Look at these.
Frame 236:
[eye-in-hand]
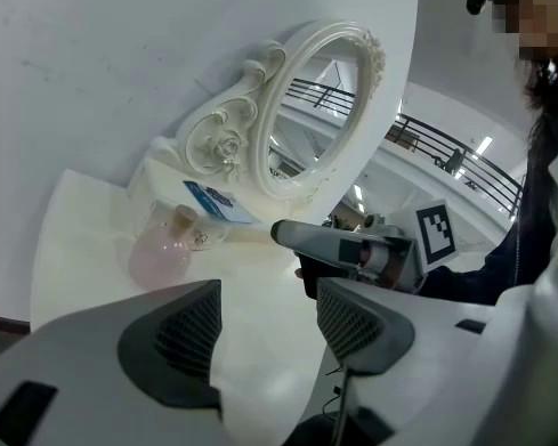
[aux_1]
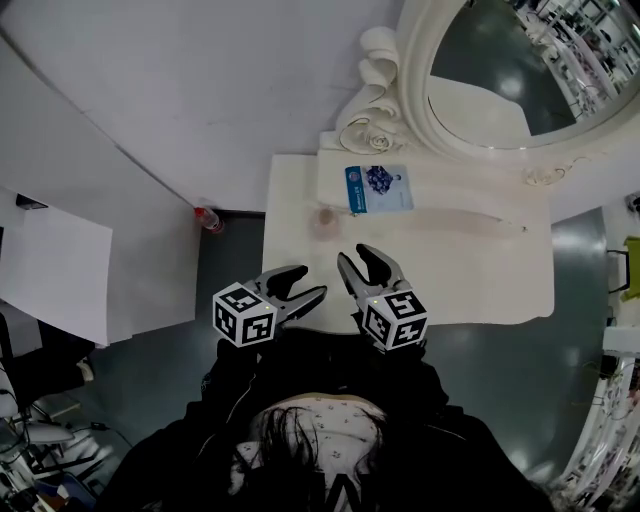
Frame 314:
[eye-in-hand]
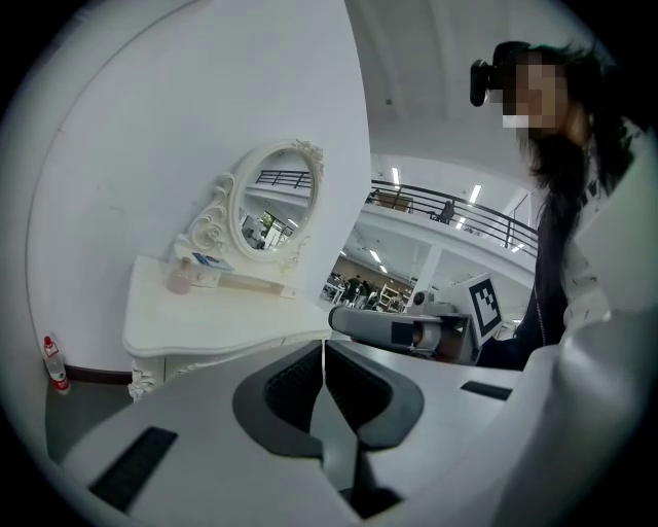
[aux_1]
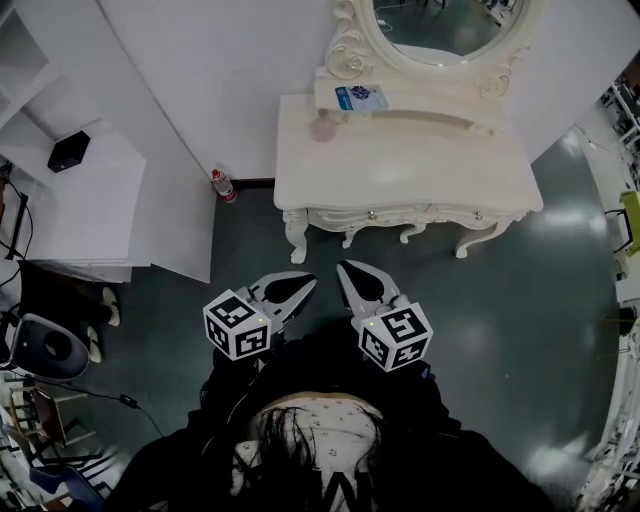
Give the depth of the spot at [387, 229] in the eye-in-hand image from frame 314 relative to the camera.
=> Estimated at 316.4 centimeters.
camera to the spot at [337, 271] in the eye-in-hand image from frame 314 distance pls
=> 619.9 centimeters, roughly.
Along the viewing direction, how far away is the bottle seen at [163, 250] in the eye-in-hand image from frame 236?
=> I'd say 18.0 centimeters.
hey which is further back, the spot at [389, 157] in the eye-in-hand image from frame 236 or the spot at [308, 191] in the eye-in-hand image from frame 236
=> The spot at [389, 157] in the eye-in-hand image from frame 236, I'd say.
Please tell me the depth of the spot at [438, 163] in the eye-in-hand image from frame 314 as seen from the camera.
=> About 329.2 centimeters.
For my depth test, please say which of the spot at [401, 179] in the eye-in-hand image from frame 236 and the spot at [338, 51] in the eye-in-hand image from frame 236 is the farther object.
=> The spot at [401, 179] in the eye-in-hand image from frame 236 is further away.
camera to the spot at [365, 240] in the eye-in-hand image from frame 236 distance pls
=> I'd estimate 14.3 centimeters.
